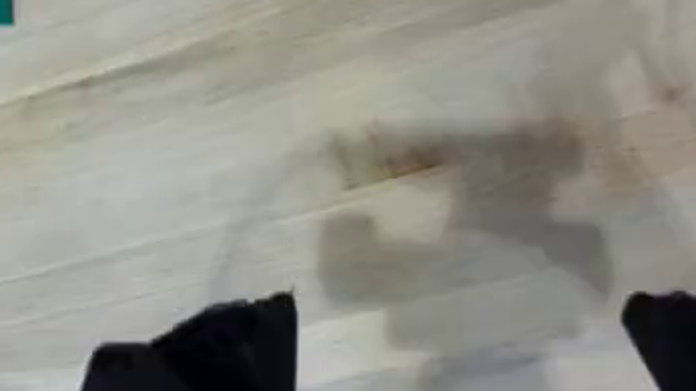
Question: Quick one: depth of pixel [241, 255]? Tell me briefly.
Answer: Somewhere near 55.4 cm.

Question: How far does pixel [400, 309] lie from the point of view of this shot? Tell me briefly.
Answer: Approximately 54.3 cm.

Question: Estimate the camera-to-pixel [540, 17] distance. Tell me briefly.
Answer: 54.1 cm, roughly.

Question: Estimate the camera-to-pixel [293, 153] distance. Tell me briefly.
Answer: About 55.2 cm from the camera.

